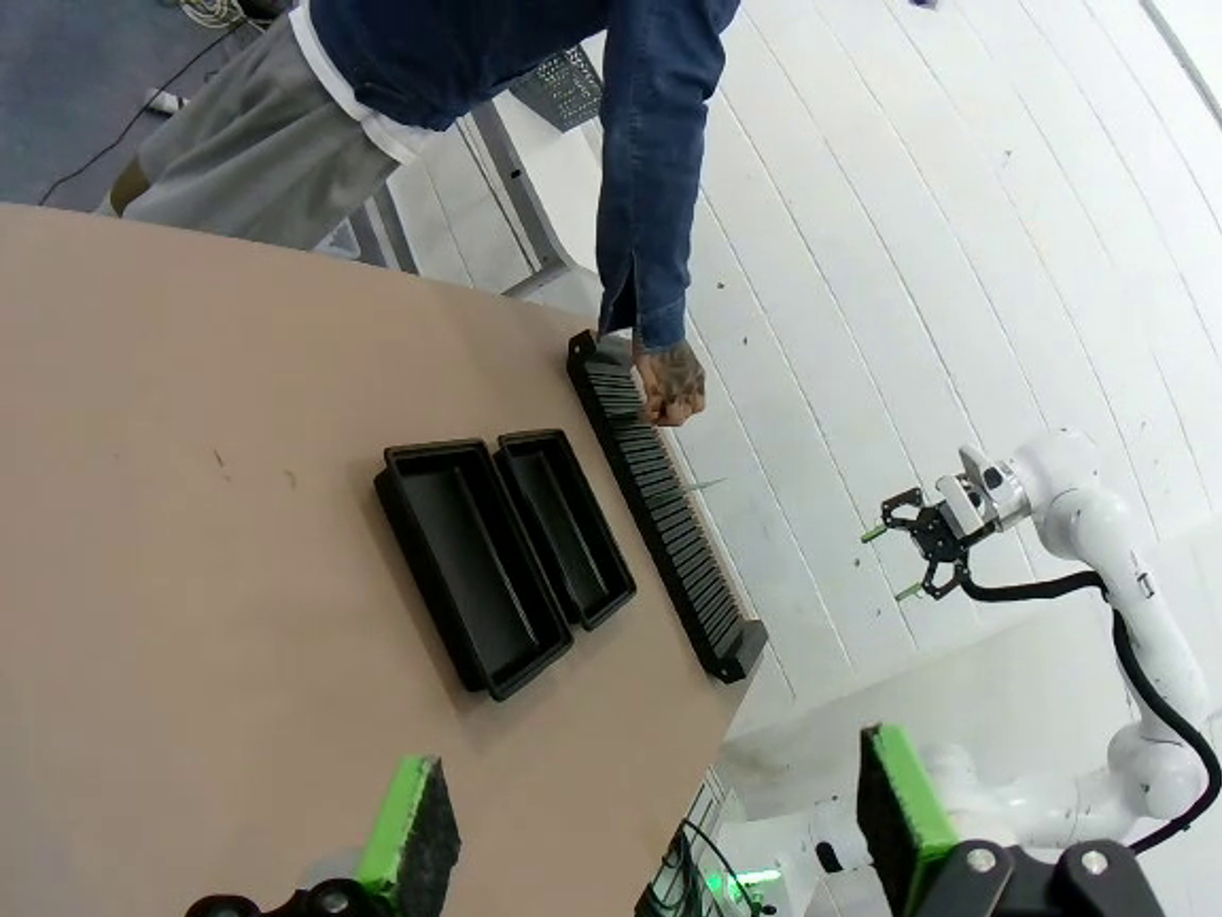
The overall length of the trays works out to 19 cm.
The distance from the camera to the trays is 62 cm.
